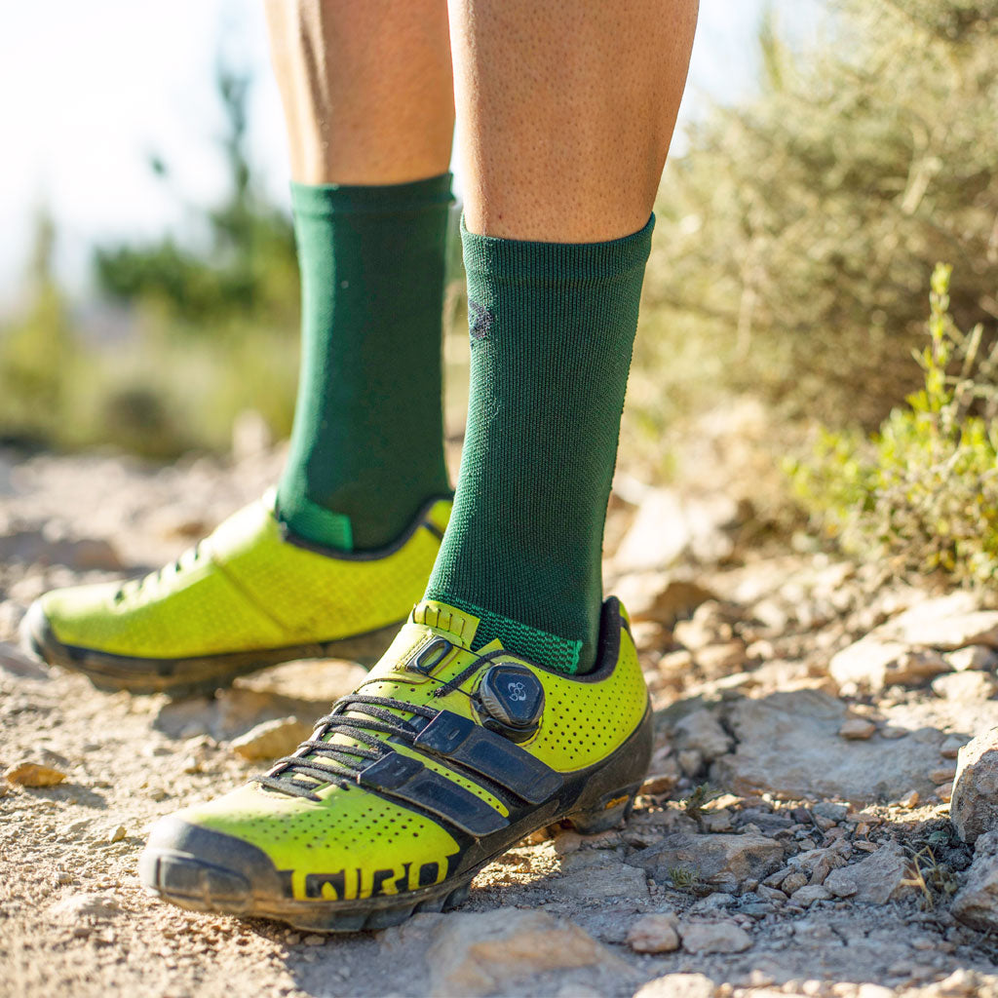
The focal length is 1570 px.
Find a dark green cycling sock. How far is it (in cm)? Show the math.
Position in the image: (539, 441)
Endpoints: (518, 653), (558, 246)
Size in pixels = √((558 − 518)² + (653 − 246)²) = 409 px
Actual size ≈ 20.0 cm
Depth = focal length × actual size / size in pixels = 1570 × 20.0 / 409 = 76.8 cm
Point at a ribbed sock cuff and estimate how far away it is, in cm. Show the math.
Position in the image: (555, 256)
Endpoints: (465, 258), (649, 252)
Size in pixels = √((649 − 465)² + (258 − 252)²) = 184 px
Actual size ≈ 8.7 cm
Depth = focal length × actual size / size in pixels = 1570 × 8.7 / 184 = 74.2 cm
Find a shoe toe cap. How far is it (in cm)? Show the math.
Position in the image: (206, 867)
Endpoints: (142, 850), (283, 889)
Size in pixels = √((283 − 142)² + (889 − 850)²) = 146 px
Actual size ≈ 6.2 cm
Depth = focal length × actual size / size in pixels = 1570 × 6.2 / 146 = 66.7 cm
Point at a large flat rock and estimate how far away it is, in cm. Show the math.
Position in the image: (819, 753)
Endpoints: (737, 742), (937, 767)
Size in pixels = √((937 − 737)² + (767 − 742)²) = 202 px
Actual size ≈ 10.9 cm
Depth = focal length × actual size / size in pixels = 1570 × 10.9 / 202 = 84.7 cm
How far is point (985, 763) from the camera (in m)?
0.727
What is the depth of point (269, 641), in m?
0.967
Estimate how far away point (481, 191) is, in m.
0.744
